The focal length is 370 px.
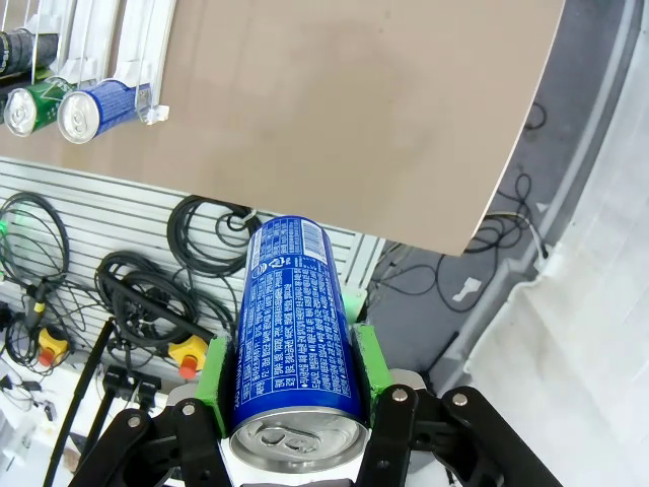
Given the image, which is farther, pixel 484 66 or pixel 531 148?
pixel 531 148

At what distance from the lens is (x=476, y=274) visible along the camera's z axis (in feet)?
5.45

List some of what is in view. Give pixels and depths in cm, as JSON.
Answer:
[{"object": "can", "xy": [293, 326], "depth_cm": 13.1}]

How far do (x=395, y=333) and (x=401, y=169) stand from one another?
148.6 centimetres

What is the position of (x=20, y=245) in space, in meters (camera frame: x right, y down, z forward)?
(-0.703, -0.022, 0.640)

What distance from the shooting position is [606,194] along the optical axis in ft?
4.03

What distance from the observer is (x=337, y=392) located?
111mm

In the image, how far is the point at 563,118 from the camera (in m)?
1.25

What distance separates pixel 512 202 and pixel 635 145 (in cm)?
63.5

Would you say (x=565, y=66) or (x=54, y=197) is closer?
(x=54, y=197)

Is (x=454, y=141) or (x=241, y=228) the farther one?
(x=241, y=228)

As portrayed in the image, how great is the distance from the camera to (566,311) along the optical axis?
4.273 ft

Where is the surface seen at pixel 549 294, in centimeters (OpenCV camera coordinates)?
(99.5, 17.9, 144.0)

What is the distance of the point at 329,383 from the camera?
0.368ft

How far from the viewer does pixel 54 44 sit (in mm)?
319

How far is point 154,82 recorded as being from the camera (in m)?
0.38

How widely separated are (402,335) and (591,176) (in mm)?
1224

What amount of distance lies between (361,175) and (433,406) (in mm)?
398
